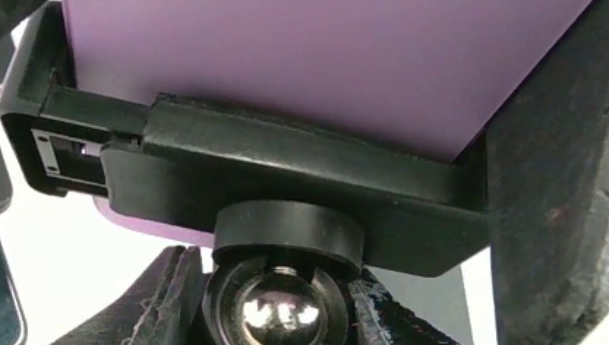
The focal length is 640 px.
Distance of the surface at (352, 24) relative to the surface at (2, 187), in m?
0.267 m.
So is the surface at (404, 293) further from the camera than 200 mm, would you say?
Yes.
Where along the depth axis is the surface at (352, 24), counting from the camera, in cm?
9.2 cm.
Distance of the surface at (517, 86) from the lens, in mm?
99 mm.
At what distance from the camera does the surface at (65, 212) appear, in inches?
12.4 in.
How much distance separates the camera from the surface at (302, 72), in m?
0.101 m.
